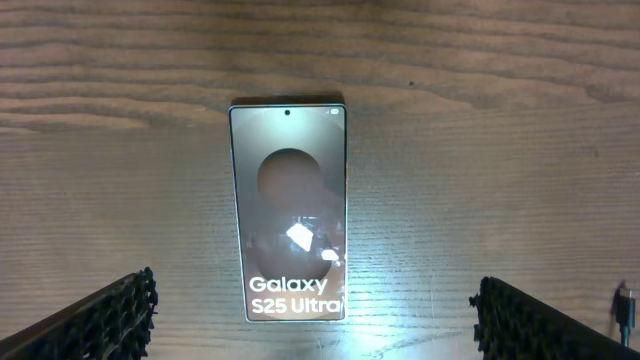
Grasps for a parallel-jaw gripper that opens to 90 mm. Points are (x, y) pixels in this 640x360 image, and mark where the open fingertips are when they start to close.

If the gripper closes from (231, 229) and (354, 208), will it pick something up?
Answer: Yes

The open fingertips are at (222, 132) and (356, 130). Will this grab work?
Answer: No

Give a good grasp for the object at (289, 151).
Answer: [[230, 224], [354, 221]]

